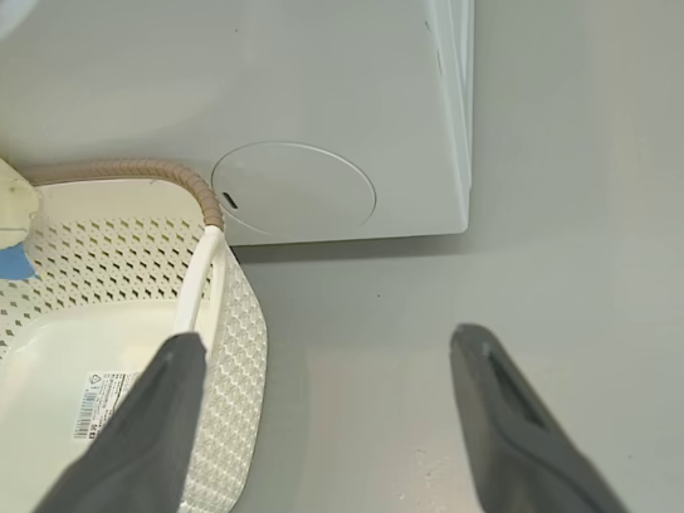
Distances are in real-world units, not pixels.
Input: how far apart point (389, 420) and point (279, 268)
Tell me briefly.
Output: Looks like 150 millimeters.
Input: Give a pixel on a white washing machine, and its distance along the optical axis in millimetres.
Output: (229, 5), 281 millimeters
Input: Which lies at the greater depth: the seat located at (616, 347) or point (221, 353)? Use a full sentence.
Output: I'd need a view that shows the seat, and this one doesn't.
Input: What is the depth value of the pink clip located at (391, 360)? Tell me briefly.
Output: I can't find the pink clip in this picture.
